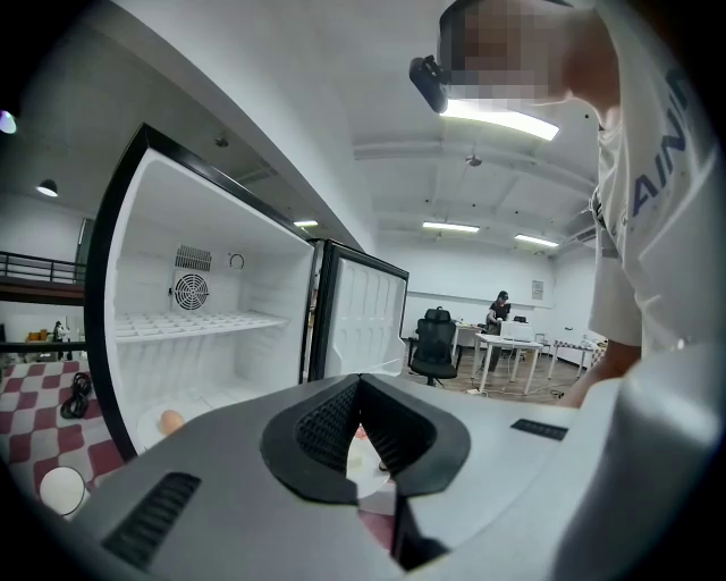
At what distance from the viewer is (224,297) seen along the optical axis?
388 millimetres

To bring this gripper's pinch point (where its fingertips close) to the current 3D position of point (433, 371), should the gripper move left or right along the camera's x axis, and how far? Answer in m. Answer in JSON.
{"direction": "right", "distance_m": 0.806}

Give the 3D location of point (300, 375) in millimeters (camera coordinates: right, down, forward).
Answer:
(-159, 226, 422)

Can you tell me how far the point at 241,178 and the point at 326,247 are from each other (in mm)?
3853

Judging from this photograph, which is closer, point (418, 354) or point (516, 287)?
point (418, 354)

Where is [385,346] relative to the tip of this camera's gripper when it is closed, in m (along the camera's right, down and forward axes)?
(0.092, 0.161, 0.531)

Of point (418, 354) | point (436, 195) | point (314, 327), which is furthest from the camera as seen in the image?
point (436, 195)

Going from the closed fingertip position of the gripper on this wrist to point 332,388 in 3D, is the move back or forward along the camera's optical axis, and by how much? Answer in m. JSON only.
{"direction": "back", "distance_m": 0.025}

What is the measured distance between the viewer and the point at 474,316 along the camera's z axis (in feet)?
13.433

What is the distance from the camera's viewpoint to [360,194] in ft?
9.871

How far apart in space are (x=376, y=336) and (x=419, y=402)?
0.538 metres

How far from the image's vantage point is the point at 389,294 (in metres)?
0.628

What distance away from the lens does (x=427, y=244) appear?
452.2 centimetres

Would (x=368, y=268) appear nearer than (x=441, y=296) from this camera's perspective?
Yes

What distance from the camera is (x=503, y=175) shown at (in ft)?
6.911

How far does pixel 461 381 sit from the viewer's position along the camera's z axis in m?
2.449

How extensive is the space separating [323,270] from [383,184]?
3513 millimetres

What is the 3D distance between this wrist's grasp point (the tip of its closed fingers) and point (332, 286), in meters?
0.339

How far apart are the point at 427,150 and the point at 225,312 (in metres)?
3.137

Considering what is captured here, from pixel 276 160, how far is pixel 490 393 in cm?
390.5

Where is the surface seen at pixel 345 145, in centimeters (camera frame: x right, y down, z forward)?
(-20.4, -214.5, 208.0)

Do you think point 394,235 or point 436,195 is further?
point 394,235

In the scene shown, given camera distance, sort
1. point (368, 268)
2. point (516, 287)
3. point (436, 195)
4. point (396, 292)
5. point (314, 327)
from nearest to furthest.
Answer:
1. point (314, 327)
2. point (368, 268)
3. point (396, 292)
4. point (436, 195)
5. point (516, 287)

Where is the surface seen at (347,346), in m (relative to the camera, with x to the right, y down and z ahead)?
(-0.035, 0.166, 0.496)

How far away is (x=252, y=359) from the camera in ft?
1.449

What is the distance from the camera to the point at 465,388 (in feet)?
7.267

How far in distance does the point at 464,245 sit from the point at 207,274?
17.328ft
